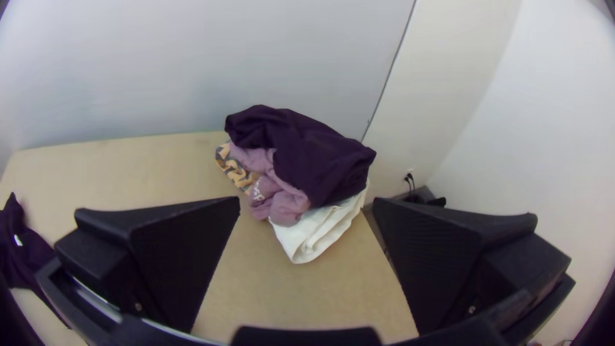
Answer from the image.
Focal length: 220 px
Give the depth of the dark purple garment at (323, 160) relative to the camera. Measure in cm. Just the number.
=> 31.8
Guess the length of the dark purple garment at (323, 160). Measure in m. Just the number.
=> 0.268
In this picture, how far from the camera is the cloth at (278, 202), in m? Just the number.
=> 0.331
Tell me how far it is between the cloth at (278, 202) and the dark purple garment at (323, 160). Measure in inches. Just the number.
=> 3.7
